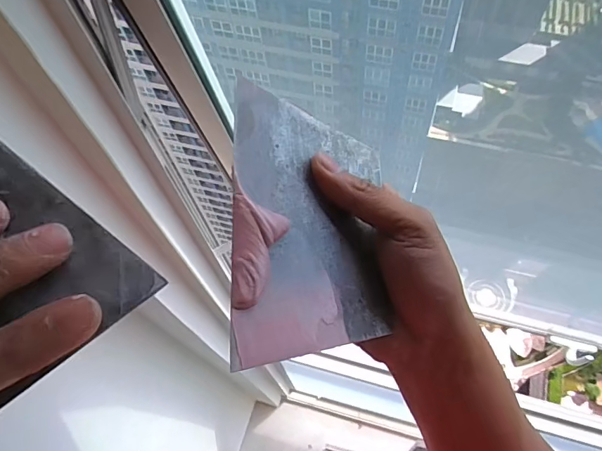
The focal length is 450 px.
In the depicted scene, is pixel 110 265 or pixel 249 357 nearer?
pixel 110 265

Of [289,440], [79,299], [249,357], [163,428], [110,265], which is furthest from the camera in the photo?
[289,440]

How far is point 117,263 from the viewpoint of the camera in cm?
17.0

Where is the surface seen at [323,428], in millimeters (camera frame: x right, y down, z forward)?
(94, 818, 1802)

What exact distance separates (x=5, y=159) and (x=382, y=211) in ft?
0.562

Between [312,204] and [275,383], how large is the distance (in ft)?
5.823

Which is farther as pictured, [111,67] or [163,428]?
[163,428]

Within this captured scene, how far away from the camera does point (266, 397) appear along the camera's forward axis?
187.6cm

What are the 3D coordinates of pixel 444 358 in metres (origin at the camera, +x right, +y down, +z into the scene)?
(0.081, 0.076, 0.250)

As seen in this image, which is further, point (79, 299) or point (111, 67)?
point (111, 67)

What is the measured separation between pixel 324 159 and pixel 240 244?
0.069 m

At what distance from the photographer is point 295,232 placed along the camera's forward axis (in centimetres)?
22.6

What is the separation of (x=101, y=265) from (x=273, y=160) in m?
0.098

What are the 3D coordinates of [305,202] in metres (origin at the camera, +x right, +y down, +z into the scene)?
(0.003, -0.012, 0.236)

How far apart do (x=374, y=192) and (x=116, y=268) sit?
130mm

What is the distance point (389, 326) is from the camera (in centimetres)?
24.6

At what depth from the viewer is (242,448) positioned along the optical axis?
1841mm

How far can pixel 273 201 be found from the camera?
224 millimetres

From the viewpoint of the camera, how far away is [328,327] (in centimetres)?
22.1

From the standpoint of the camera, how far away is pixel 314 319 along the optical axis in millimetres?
217

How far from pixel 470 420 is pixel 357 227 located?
13.5 cm

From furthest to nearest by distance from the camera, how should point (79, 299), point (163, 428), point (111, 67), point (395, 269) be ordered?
point (163, 428) → point (111, 67) → point (395, 269) → point (79, 299)

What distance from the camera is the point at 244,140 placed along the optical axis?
0.226 m
